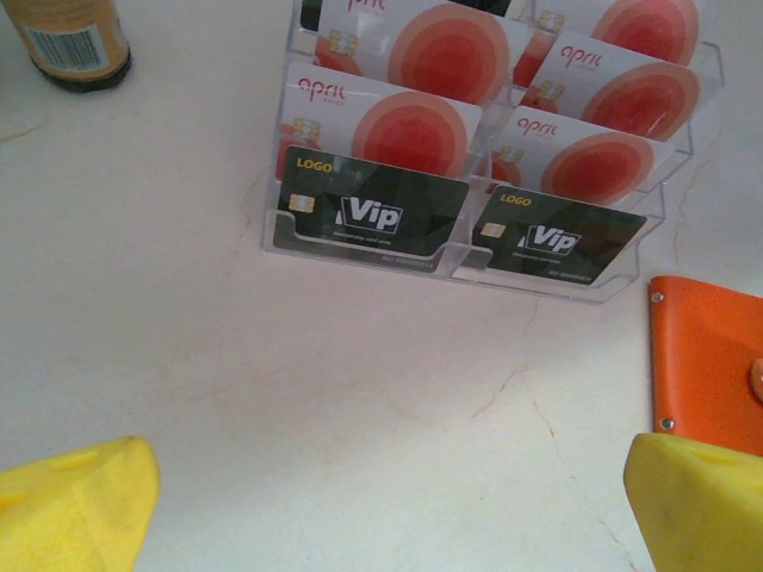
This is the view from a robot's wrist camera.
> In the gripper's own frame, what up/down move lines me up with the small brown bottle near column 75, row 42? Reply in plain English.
In the gripper's frame, the vertical correction needed to align with the small brown bottle near column 75, row 42 is 8.0 cm up.
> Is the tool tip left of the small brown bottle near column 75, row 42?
No
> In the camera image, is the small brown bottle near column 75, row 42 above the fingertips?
Yes.
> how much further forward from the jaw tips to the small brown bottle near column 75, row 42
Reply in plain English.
The along-axis distance from the fingertips to the small brown bottle near column 75, row 42 works out to 16.3 cm.
